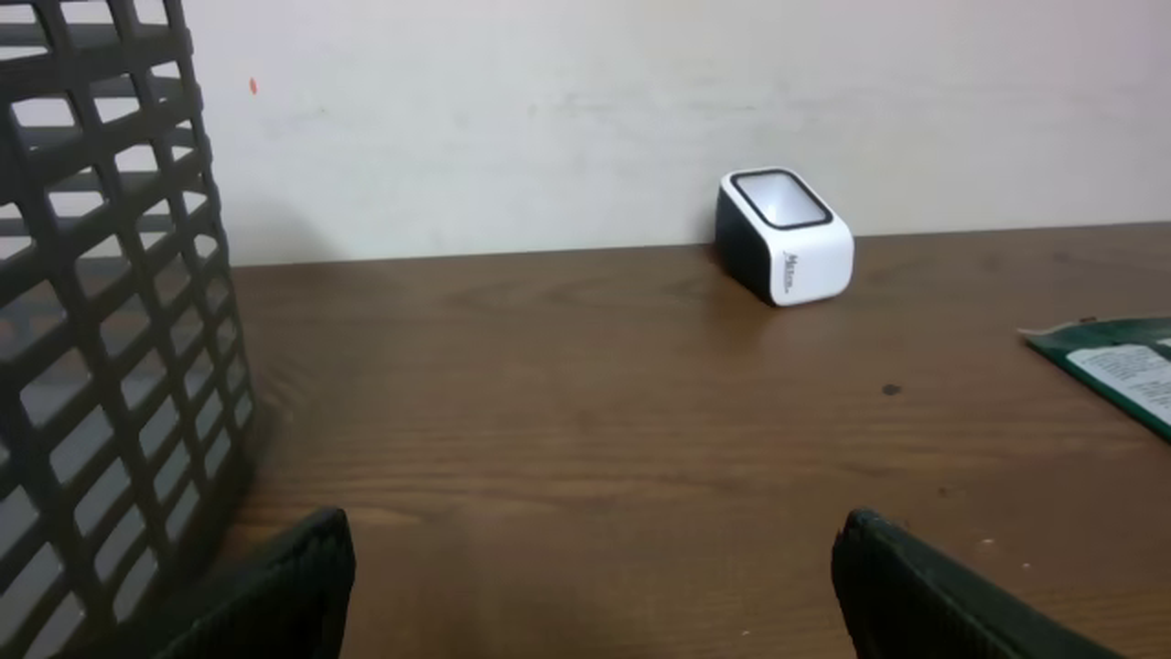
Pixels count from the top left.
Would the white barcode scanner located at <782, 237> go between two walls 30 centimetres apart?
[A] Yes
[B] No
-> A
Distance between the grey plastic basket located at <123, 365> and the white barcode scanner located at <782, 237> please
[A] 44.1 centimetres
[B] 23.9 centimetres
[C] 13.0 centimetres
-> A
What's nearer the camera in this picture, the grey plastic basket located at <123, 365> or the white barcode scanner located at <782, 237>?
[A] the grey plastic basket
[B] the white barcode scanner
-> A
